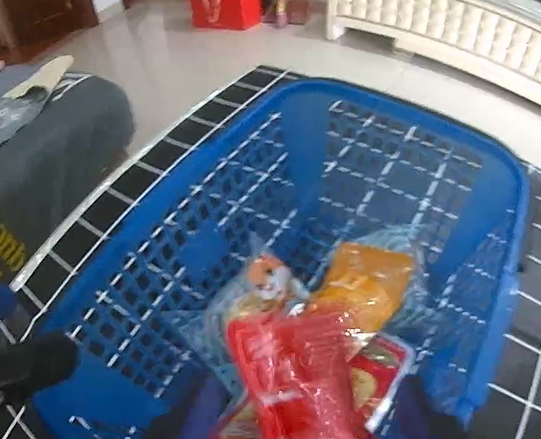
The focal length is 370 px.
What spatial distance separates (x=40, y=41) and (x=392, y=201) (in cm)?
335.9

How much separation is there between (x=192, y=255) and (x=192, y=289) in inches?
0.99

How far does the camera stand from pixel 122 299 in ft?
0.598

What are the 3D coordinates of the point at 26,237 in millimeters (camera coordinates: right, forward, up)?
(-430, 547, -10)

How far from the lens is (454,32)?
123.5 cm

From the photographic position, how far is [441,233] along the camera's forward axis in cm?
26.0

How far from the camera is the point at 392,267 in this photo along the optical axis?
22.7 centimetres

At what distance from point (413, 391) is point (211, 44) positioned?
73.43 inches

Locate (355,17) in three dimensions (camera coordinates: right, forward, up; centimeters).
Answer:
(35.0, 145.2, 92.8)

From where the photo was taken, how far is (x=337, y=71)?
139.2 centimetres

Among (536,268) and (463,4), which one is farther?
(463,4)

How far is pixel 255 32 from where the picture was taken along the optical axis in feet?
5.651

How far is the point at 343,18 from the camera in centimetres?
149.3

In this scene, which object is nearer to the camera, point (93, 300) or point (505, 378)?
point (93, 300)

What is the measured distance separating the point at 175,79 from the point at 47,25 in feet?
6.646

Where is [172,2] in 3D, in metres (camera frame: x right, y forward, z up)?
(-0.751, 2.351, 1.647)

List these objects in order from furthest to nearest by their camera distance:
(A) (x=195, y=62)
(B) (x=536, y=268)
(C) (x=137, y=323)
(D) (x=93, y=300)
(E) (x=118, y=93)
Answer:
1. (A) (x=195, y=62)
2. (E) (x=118, y=93)
3. (B) (x=536, y=268)
4. (C) (x=137, y=323)
5. (D) (x=93, y=300)

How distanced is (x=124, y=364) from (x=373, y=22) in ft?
5.417

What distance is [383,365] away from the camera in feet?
0.595

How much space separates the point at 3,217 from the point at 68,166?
14.8 cm

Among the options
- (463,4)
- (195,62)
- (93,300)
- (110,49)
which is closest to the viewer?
(93,300)

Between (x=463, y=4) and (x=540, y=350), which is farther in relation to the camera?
(x=463, y=4)

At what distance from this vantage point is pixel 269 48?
1.574 meters
